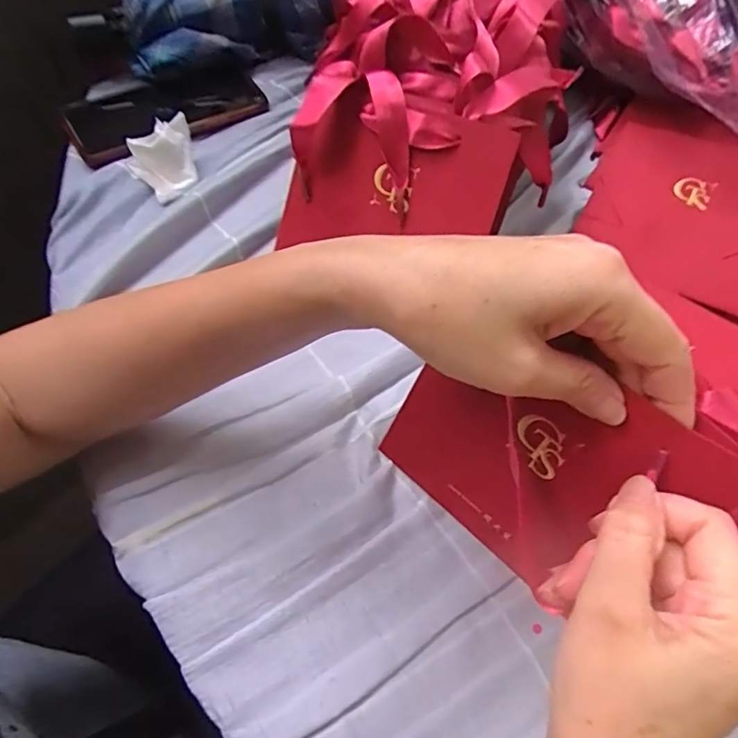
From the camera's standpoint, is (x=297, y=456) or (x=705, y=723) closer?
(x=705, y=723)

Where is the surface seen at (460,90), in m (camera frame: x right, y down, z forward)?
(0.060, -0.182, 0.345)

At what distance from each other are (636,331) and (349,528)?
18.8 cm

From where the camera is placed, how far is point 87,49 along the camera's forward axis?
456 mm

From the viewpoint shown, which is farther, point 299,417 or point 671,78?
point 671,78

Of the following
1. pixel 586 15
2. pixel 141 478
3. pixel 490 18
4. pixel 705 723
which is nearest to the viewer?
pixel 705 723

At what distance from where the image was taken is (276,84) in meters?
0.495

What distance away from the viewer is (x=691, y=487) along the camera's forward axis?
202mm

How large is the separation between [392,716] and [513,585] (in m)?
0.092

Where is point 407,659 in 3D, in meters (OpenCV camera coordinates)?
(0.020, 0.149, 0.271)

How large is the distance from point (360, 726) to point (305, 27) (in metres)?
0.549

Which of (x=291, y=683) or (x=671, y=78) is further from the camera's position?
(x=671, y=78)

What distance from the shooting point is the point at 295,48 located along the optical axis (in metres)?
0.508

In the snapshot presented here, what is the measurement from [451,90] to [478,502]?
0.268m

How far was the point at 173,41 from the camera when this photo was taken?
1.505 feet

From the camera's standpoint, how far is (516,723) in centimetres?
25.8

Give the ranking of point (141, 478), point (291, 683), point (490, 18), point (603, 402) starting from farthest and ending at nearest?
point (490, 18) > point (141, 478) > point (291, 683) > point (603, 402)

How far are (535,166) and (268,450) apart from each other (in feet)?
0.866

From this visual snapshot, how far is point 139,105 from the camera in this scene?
19.01 inches

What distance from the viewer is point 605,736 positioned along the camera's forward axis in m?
0.165

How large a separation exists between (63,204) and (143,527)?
25.5 cm

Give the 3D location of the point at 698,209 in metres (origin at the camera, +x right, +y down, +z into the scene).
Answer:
(0.258, -0.125, 0.412)

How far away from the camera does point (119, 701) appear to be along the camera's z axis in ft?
1.199
